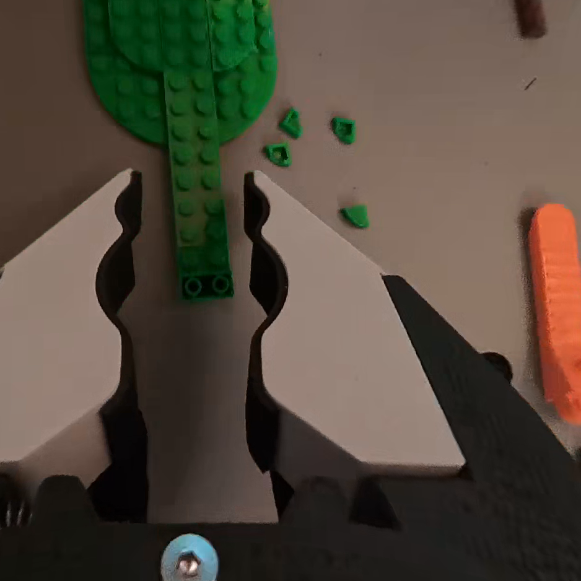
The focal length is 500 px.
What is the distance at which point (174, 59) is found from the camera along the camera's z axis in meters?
0.145

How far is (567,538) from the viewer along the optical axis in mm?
67

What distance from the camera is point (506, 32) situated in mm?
202

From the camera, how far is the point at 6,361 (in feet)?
0.236

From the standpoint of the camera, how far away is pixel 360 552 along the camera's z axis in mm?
58

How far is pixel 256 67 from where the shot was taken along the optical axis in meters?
0.160

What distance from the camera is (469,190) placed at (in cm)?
19.2

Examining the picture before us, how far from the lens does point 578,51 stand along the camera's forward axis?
0.699 feet

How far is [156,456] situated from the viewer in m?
0.150
